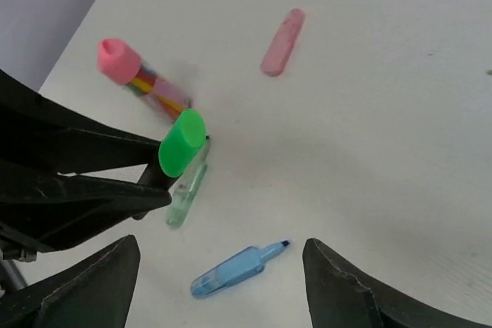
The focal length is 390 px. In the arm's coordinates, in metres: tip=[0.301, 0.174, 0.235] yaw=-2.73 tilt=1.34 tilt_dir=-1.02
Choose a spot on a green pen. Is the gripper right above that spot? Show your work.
Green pen: pixel (187, 188)
Going straight down, the gripper lands at: (365, 315)
Gap right in the picture: about -0.179 m
Gap up in the picture: about 0.151 m
Picture right, in the arm's axes = (cos(yaw), sin(yaw)) = (cos(-2.73), sin(-2.73)) = (-0.916, -0.400)
Picture up, in the arm's axes = (-sin(yaw), cos(yaw)) = (0.400, -0.916)
Move = gap right * picture right + gap up * picture up = -0.179 * (-0.916, -0.400) + 0.151 * (0.400, -0.916) = (0.224, -0.067) m
Goal = tip + move = (0.301, 0.174) + (0.224, -0.067) = (0.525, 0.107) m
Length of the move = sqrt(0.224^2 + (-0.067)^2) = 0.234 m
Lined up (within 0.02 m)? 0.234 >= 0.02, so no
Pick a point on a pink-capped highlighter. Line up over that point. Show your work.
Pink-capped highlighter: pixel (273, 63)
Going straight down, the gripper lands at: (365, 315)
Gap right in the picture: about -0.063 m
Gap up in the picture: about 0.280 m
Picture right, in the arm's axes = (cos(yaw), sin(yaw)) = (cos(-2.73), sin(-2.73)) = (-0.916, -0.400)
Picture up, in the arm's axes = (-sin(yaw), cos(yaw)) = (0.400, -0.916)
Move = gap right * picture right + gap up * picture up = -0.063 * (-0.916, -0.400) + 0.280 * (0.400, -0.916) = (0.170, -0.231) m
Goal = tip + move = (0.301, 0.174) + (0.170, -0.231) = (0.471, -0.057) m
Length of the move = sqrt(0.170^2 + (-0.231)^2) = 0.287 m
Lined up already (within 0.02 m)? 0.287 >= 0.02, so no
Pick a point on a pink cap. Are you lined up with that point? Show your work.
Pink cap: pixel (118, 60)
Going straight down, the gripper lands at: (365, 315)
Gap right in the picture: about -0.194 m
Gap up in the picture: about 0.258 m
Picture right, in the arm's axes = (cos(yaw), sin(yaw)) = (cos(-2.73), sin(-2.73)) = (-0.916, -0.400)
Picture up, in the arm's axes = (-sin(yaw), cos(yaw)) = (0.400, -0.916)
Move = gap right * picture right + gap up * picture up = -0.194 * (-0.916, -0.400) + 0.258 * (0.400, -0.916) = (0.281, -0.159) m
Goal = tip + move = (0.301, 0.174) + (0.281, -0.159) = (0.582, 0.015) m
Length of the move = sqrt(0.281^2 + (-0.159)^2) = 0.323 m
Lined up (within 0.02 m)? 0.323 >= 0.02, so no
